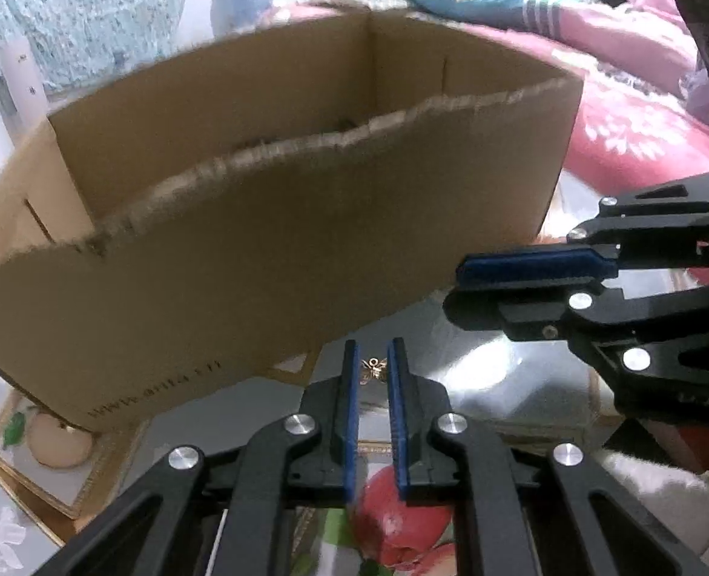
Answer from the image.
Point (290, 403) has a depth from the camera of 16.6 centimetres.
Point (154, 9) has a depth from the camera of 137.0 centimetres.
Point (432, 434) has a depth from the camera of 7.9 centimetres.
